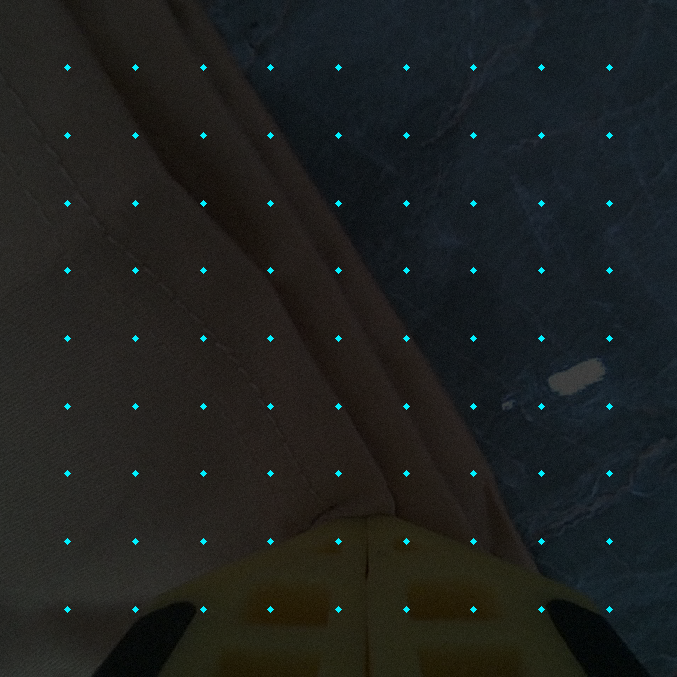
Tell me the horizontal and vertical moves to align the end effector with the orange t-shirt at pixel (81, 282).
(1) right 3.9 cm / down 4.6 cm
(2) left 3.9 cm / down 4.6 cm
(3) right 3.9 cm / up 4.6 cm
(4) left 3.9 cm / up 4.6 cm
(4)
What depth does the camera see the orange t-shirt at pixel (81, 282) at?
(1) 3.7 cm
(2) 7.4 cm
(2)
